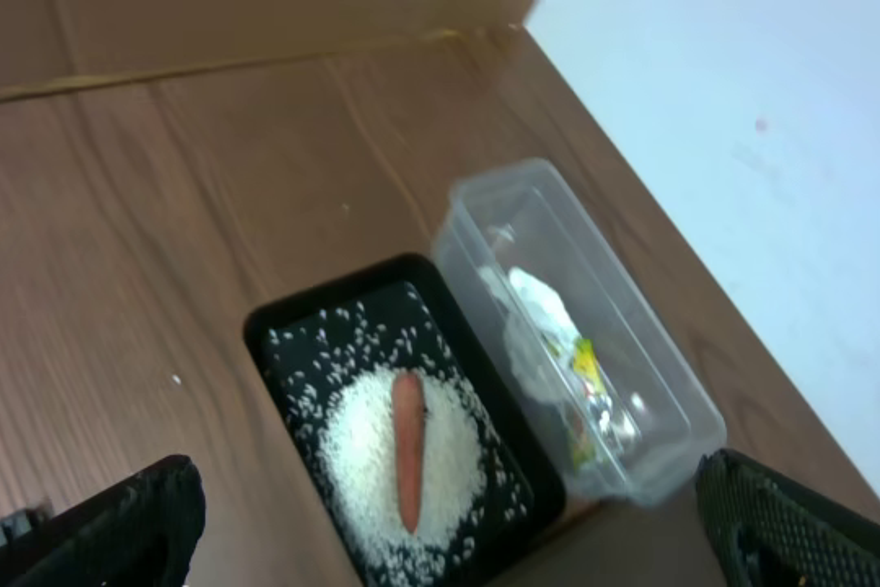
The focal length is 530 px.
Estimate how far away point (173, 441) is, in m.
0.405
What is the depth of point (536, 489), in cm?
48.2
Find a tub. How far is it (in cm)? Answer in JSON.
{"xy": [638, 353], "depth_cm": 52.5}
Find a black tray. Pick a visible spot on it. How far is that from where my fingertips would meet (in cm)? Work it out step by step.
Where the fingertips would meet: at (442, 482), depth ~ 9.5 cm
Black tray: at (289, 326), depth ~ 47.1 cm
Forward = object depth - fingertip depth = 47.1 - 9.5 = 37.6 cm
Right of the fingertips ~ -14.0 cm
Down from the fingertips ~ -0.5 cm
Distance = sqrt(forward**2 + right**2 + down**2) = sqrt(37.6**2 + (-14.0)**2 + (-0.5)**2) = 40.1 cm
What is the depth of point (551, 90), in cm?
76.1
